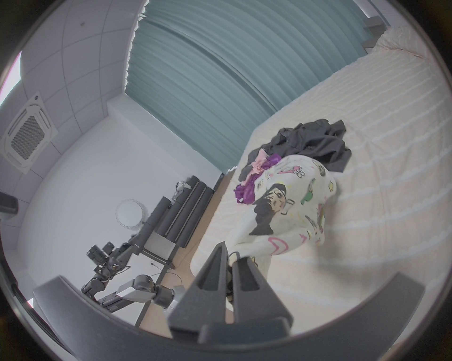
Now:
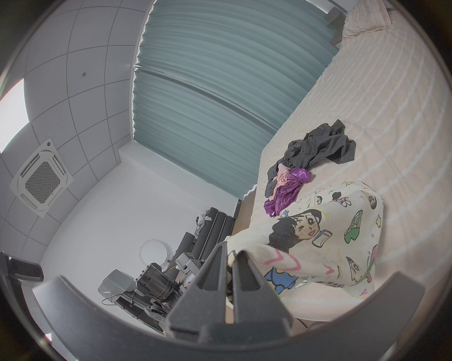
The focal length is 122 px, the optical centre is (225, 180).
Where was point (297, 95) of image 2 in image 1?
[308, 82]
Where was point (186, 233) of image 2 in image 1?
[163, 197]
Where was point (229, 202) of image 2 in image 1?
[211, 173]
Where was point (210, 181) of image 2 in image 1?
[196, 148]
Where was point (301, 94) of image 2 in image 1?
[312, 82]
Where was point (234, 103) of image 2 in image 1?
[238, 71]
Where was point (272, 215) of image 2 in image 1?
[239, 201]
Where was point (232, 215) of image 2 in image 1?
[211, 187]
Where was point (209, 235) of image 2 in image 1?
[185, 202]
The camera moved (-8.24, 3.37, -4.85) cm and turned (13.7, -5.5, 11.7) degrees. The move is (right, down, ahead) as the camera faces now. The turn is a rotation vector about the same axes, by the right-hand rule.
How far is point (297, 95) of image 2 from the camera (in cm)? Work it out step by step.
Match in image 1: (308, 82)
Lens distortion: too large to triangulate
Estimated depth ≈ 113.3 cm
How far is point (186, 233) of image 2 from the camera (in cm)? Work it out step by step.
Match in image 1: (163, 197)
Lens distortion: too large to triangulate
Estimated depth ≈ 181.6 cm
